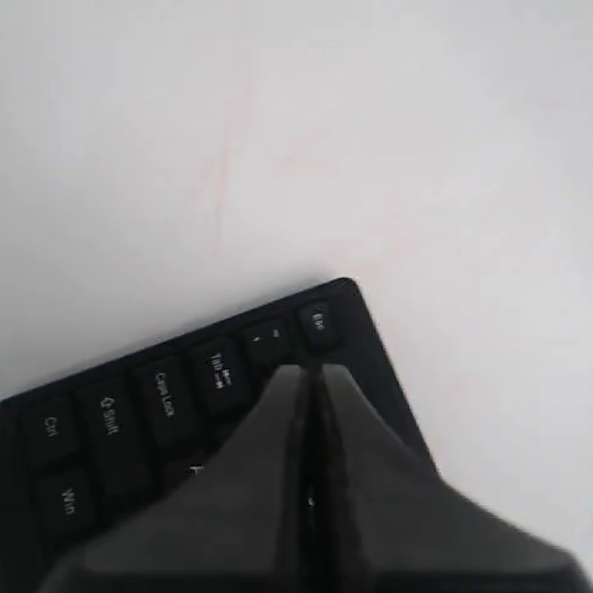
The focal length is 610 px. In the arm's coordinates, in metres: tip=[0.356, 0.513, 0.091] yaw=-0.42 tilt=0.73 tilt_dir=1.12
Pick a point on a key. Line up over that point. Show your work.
Key: pixel (167, 400)
Spot straight below the gripper: (289, 471)
Error right in the image ≈ -0.042 m
Error up in the image ≈ 0.021 m
Image right, in the arm's axes = (cos(yaw), sin(yaw)) = (cos(-0.42), sin(-0.42)) = (0.913, -0.408)
Image up, in the arm's axes = (-sin(yaw), cos(yaw)) = (0.408, 0.913)
Move = error right × image right + error up × image up = -0.042 × (0.913, -0.408) + 0.021 × (0.408, 0.913) = (-0.030, 0.036) m
Target = tip + move = (0.356, 0.513) + (-0.030, 0.036) = (0.326, 0.549) m
Length of the move = √((-0.030)² + 0.036²) = 0.047 m
Lined up before moving (within 0.02 m)? 0.047 ≥ 0.02, so no
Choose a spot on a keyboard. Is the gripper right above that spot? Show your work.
Keyboard: pixel (82, 450)
Spot straight below the gripper: (289, 471)
Error right in the image ≈ -0.069 m
Error up in the image ≈ 0.004 m
Image right, in the arm's axes = (cos(yaw), sin(yaw)) = (cos(-0.42), sin(-0.42)) = (0.913, -0.408)
Image up, in the arm's axes = (-sin(yaw), cos(yaw)) = (0.408, 0.913)
Move = error right × image right + error up × image up = -0.069 × (0.913, -0.408) + 0.004 × (0.408, 0.913) = (-0.061, 0.032) m
Target = tip + move = (0.356, 0.513) + (-0.061, 0.032) = (0.295, 0.545) m
Length of the move = √((-0.061)² + 0.032²) = 0.069 m
Lined up (within 0.02 m)? 0.069 ≥ 0.02, so no
